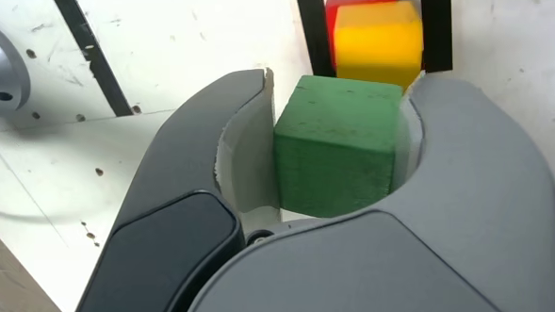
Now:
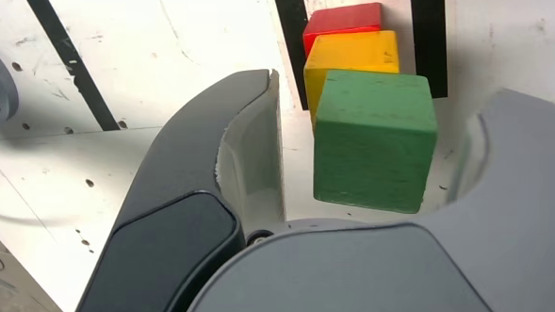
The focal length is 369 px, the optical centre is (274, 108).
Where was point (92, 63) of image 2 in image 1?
[109, 48]
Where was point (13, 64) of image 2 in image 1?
[27, 51]
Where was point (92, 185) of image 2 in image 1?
[102, 173]
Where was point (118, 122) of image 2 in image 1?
[132, 107]
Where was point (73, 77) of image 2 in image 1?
[88, 63]
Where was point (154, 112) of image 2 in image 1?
[169, 96]
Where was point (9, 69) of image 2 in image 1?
[23, 56]
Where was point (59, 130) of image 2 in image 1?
[71, 118]
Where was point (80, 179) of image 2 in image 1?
[89, 169]
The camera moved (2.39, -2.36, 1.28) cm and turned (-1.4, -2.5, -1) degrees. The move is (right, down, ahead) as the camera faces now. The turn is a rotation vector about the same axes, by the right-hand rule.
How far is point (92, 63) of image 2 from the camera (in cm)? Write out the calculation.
Same point in image 1: (109, 48)
Lens distortion: small
Corrected for the turn = (109, 48) rotated by (1.4, 2.5, 1) degrees = (128, 37)
Disparity in x = 128 − 92 = 36 px
Pixels from centre = 128 − 274 = -146 px
Depth = (focal length × move right − pixels from centre × move ahead) ÷ disparity = (369 × 2.39 − (-146) × 1.28) ÷ 36 = (881.91 − (-186.88)) ÷ 36 = 1068.79 ÷ 36 = 29.7 cm
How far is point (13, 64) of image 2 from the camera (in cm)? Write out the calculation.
Same point in image 1: (27, 51)
Lens distortion: small
Corrected for the turn = (27, 51) rotated by (1.4, 2.5, 1) degrees = (50, 39)
Disparity in x = 50 − 13 = 37 px
Pixels from centre = 50 − 274 = -224 px
Depth = (focal length × move right − pixels from centre × move ahead) ÷ disparity = (369 × 2.39 − (-224) × 1.28) ÷ 37 = (881.91 − (-286.72)) ÷ 37 = 1168.63 ÷ 37 = 31.6 cm
